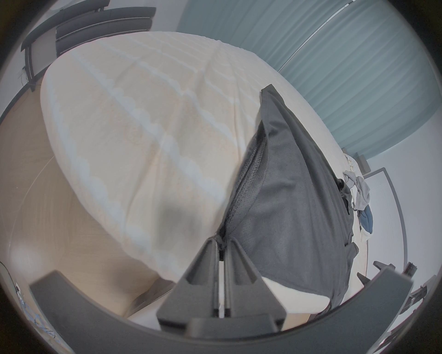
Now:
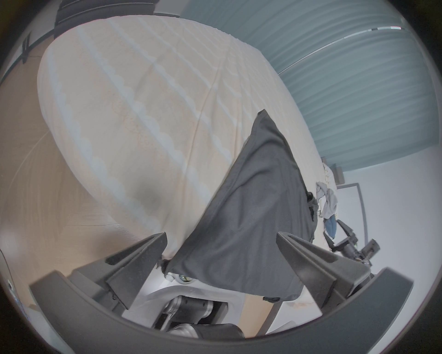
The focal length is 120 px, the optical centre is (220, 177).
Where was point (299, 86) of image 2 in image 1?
[301, 78]
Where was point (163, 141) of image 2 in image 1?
[137, 116]
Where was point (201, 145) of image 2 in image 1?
[185, 118]
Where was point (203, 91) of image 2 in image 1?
[189, 75]
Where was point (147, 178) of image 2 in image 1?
[112, 154]
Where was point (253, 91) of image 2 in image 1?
[250, 79]
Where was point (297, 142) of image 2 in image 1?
[312, 128]
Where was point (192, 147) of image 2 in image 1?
[174, 120]
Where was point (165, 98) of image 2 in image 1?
[146, 82]
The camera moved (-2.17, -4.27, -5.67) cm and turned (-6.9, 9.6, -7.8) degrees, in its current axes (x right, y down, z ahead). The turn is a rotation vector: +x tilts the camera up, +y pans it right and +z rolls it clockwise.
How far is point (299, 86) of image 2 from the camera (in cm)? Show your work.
Match in image 1: (301, 78)
Lens distortion: too large to triangulate
Depth by eye ≈ 100.1 cm
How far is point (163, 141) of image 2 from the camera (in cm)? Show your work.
Match in image 1: (137, 116)
Lens distortion: too large to triangulate
Depth by eye ≈ 13.4 cm
